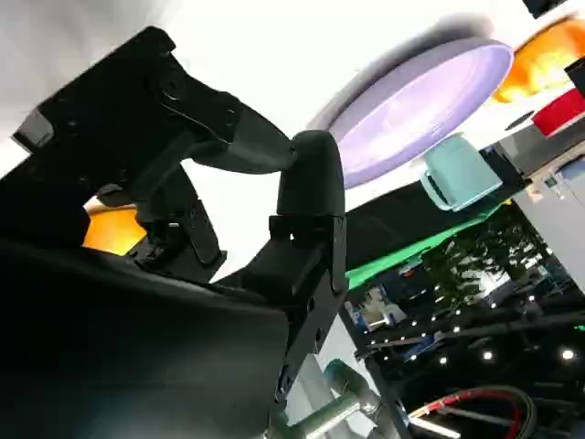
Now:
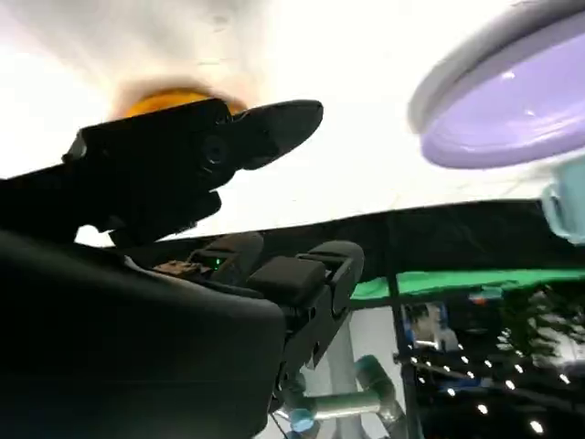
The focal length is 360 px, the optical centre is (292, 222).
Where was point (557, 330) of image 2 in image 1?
[475, 269]
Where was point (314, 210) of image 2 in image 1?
[240, 257]
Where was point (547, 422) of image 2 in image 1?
[494, 347]
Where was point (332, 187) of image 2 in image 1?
[250, 234]
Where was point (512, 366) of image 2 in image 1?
[452, 313]
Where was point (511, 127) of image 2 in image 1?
[379, 144]
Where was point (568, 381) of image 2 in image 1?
[496, 307]
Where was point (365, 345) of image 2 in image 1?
[326, 351]
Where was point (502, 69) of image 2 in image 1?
[357, 121]
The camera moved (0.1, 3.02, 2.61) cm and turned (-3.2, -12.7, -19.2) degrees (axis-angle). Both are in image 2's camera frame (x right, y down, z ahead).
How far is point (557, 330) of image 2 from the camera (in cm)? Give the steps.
Same point in image 1: (475, 269)
Lens distortion: small
Without the rotation = (475, 269) rotated by (3.2, 12.7, 19.2) degrees = (558, 334)
Shift in y = 334 - 330 = 4 px, too small to triangulate
Depth ≈ 348.0 cm
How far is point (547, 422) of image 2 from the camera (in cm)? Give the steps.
Same point in image 1: (494, 347)
Lens distortion: small
Without the rotation = (494, 347) rotated by (3.2, 12.7, 19.2) degrees = (547, 423)
Shift in y = 423 - 422 = 1 px, too small to triangulate
Depth ≈ 393.8 cm
